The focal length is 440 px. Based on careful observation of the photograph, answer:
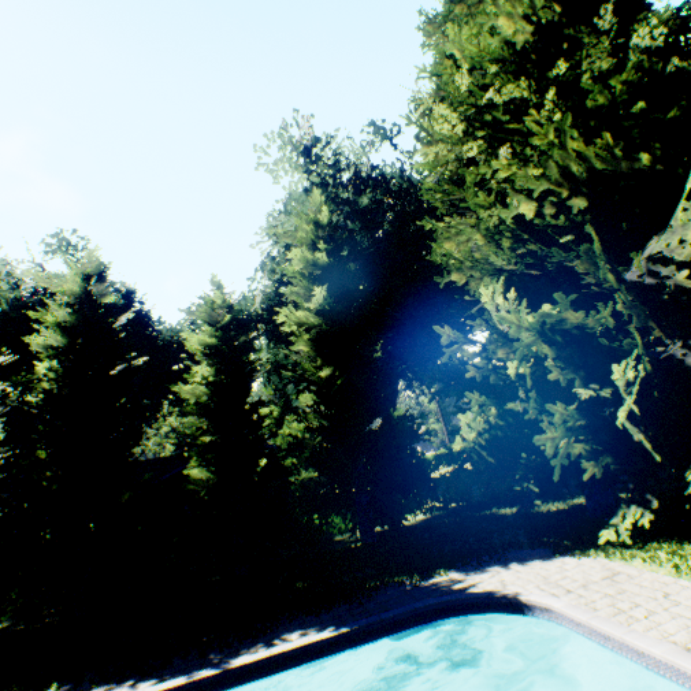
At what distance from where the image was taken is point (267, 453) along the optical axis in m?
27.4

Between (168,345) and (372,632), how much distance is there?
1393 inches

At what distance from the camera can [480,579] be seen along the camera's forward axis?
11834mm

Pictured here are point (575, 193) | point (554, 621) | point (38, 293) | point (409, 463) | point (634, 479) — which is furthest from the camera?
point (38, 293)

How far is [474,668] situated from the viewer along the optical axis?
1055 cm

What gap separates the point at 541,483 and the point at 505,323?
5.86 meters

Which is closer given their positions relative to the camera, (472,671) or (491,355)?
(472,671)

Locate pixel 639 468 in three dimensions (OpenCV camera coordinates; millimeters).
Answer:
(8573, 3548, 12380)

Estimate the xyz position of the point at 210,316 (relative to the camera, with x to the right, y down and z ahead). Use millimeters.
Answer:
(-5960, -1374, 20089)

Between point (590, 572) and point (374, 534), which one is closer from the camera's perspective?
point (590, 572)

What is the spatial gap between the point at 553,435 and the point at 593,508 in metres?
6.28

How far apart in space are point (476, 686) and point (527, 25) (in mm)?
18864

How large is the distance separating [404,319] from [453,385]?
13.8m

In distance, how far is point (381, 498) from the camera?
1799 centimetres

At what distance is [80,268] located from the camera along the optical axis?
19.5m

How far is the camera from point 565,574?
35.6ft

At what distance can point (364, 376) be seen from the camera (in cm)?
1801

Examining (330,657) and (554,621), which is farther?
(330,657)

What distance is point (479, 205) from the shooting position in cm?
1531

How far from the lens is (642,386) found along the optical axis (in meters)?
12.4

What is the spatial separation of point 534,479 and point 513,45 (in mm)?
14763

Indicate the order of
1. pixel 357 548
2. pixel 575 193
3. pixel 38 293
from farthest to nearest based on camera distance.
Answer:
pixel 38 293
pixel 357 548
pixel 575 193

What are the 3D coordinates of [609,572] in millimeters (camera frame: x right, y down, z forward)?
(6249, 5310, 10301)
